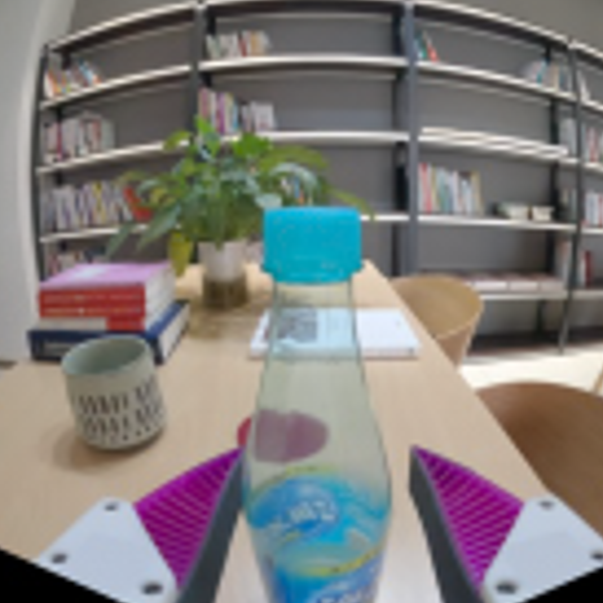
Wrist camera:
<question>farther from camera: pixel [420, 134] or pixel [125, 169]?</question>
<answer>pixel [125, 169]</answer>
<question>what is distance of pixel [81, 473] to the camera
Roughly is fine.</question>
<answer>about 29 cm</answer>
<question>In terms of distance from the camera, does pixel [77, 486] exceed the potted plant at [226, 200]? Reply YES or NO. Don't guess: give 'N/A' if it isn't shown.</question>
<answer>NO</answer>
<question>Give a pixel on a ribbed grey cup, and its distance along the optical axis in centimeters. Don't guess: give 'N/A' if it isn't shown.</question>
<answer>[121, 389], 31 cm</answer>
